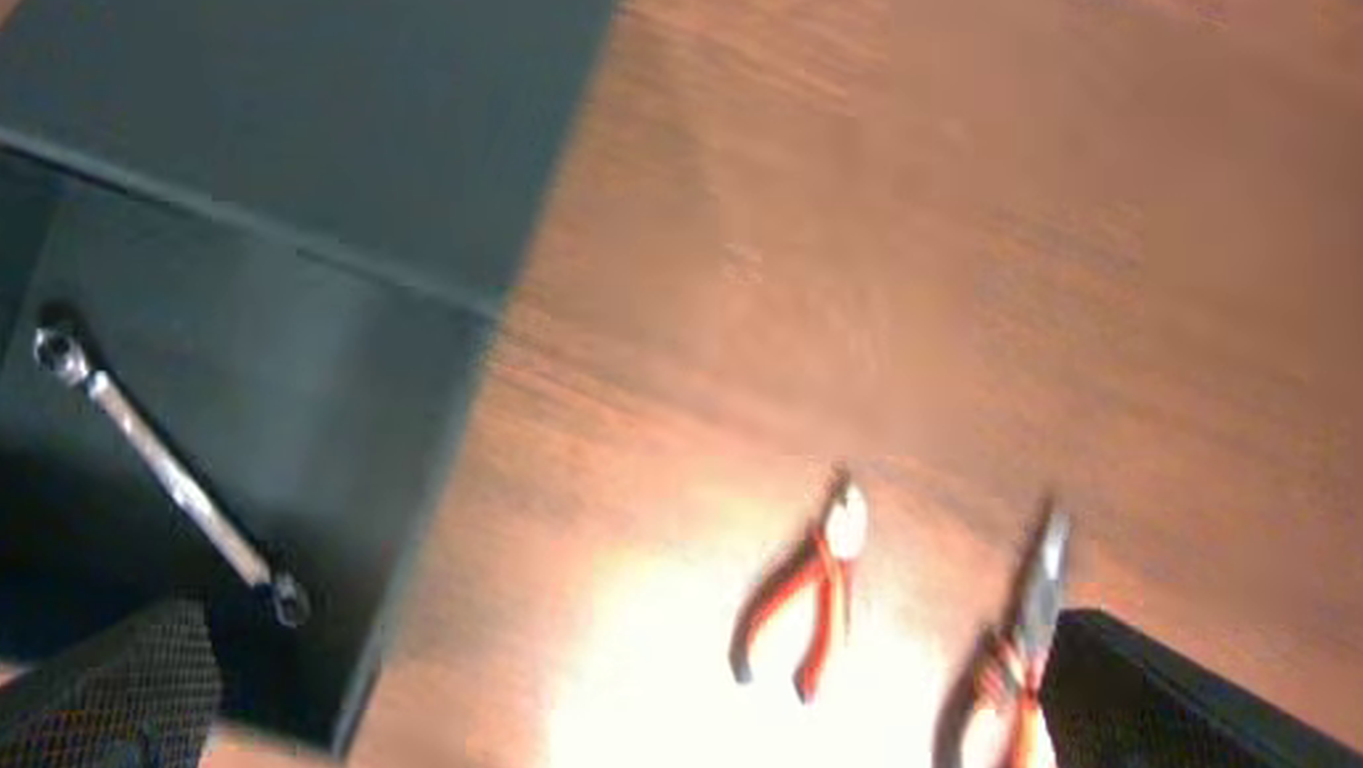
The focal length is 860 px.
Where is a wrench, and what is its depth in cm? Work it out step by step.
Position in the image: (67, 361)
Endpoints: (39, 325), (298, 623)
Apparent size = √((298 − 39)² + (623 − 325)²) = 395 px
Actual size ≈ 17.1 cm
Depth = focal length × actual size / apparent size = 860 × 17.1 / 395 = 37.2 cm
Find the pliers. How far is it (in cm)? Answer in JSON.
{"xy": [821, 562], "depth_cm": 42.3}
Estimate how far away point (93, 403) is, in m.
0.38
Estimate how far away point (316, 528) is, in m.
0.39
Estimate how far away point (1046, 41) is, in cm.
41.9
